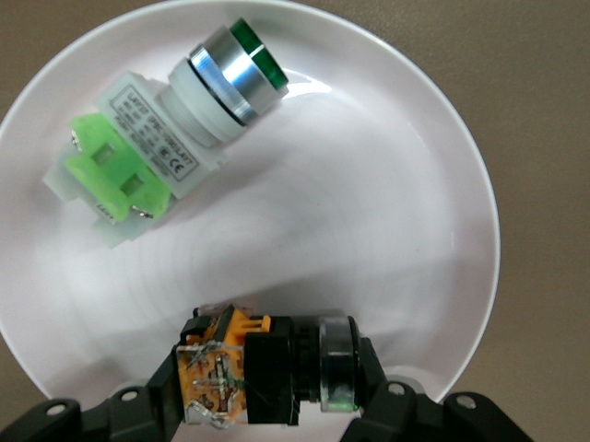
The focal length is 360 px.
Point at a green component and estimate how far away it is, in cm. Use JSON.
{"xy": [107, 166], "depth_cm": 10.6}
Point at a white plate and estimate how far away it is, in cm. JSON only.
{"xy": [351, 206], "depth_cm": 13.7}
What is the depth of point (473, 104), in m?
0.13
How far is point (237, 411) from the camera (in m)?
0.13
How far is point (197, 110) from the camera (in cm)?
10.5
